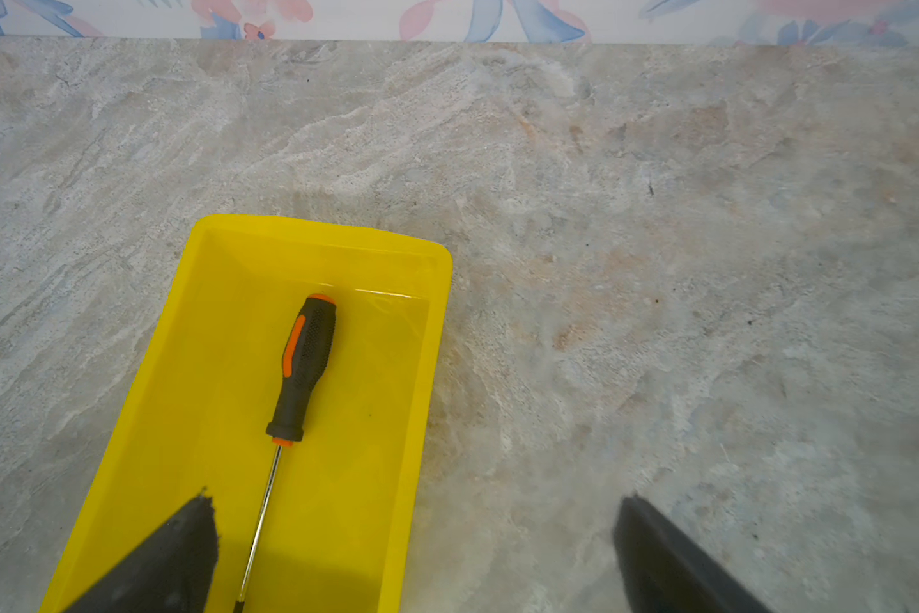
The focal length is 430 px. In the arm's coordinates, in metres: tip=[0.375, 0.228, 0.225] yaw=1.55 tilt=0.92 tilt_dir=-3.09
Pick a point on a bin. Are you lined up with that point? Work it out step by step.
Bin: pixel (312, 228)
Going straight down, the gripper lands at: (447, 505)
Gap right in the picture ≈ -0.080 m
Gap up in the picture ≈ 0.154 m
Picture right, in the arm's axes = (cos(yaw), sin(yaw)) = (cos(1.55), sin(1.55)) = (0.021, 1.000)
Picture up, in the arm's axes = (-sin(yaw), cos(yaw)) = (-1.000, 0.021)
Move = gap right × picture right + gap up × picture up = -0.080 × (0.021, 1.000) + 0.154 × (-1.000, 0.021) = (-0.156, -0.077) m
Goal = tip + move = (0.375, 0.228) + (-0.156, -0.077) = (0.219, 0.151) m
Distance to move = √((-0.156)² + (-0.077)²) = 0.174 m
Lined up (within 0.02 m)? 0.174 ≥ 0.02, so no
